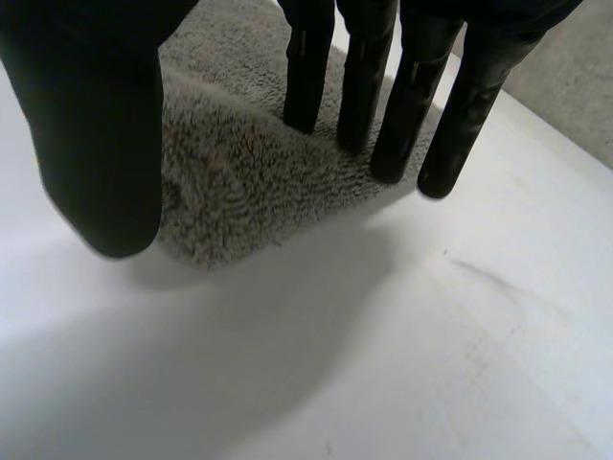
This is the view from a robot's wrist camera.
As far as I can tell, point <232, 270> is 14.7 cm from the camera.
Point <447, 311> and point <485, 380> are 3.2 cm apart.
Looking through the camera, point <495, 156> is about 34.9 cm away.
Point <512, 219> appears at a camera distance of 26.9 cm.
The vector from point <274, 272> to point <512, 219> has a length of 20.1 cm.
As the crow flies, point <232, 270> to point <495, 156> is 30.0 cm.
The depth of point <274, 272> is 15.3 cm.
